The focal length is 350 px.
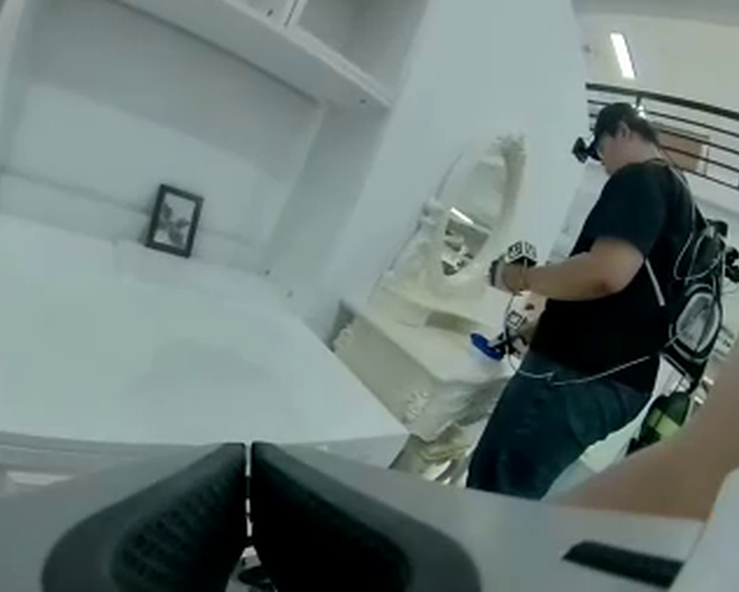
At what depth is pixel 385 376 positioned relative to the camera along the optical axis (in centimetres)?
115.2

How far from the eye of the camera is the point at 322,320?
1.306 meters

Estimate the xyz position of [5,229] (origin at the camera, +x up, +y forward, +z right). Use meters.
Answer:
(0.123, 0.423, -0.669)

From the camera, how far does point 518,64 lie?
4.617 ft

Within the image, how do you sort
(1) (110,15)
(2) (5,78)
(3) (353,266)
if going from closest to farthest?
(2) (5,78) < (1) (110,15) < (3) (353,266)

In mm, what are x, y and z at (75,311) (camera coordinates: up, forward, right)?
(-27, 373, -398)

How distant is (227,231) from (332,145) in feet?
1.181

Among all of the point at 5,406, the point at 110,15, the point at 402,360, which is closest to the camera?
the point at 5,406

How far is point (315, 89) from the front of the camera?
2.572ft

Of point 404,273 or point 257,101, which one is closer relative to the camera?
point 257,101

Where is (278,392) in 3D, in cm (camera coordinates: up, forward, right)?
(-14.3, 49.6, -12.7)

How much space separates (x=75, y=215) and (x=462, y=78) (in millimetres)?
1347

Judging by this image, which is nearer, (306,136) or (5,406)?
(5,406)

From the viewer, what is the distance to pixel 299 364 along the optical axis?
61.2 cm

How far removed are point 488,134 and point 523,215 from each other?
619 millimetres

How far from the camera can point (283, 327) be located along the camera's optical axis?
73.0cm

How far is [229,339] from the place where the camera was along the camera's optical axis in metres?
0.555

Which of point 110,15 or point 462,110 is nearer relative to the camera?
point 110,15

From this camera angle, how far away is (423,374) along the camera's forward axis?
1.072 metres

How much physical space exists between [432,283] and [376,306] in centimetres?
31.1

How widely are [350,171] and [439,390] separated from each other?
664 millimetres

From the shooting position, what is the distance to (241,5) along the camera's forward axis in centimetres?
44.9

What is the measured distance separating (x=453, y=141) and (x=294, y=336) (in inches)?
40.49
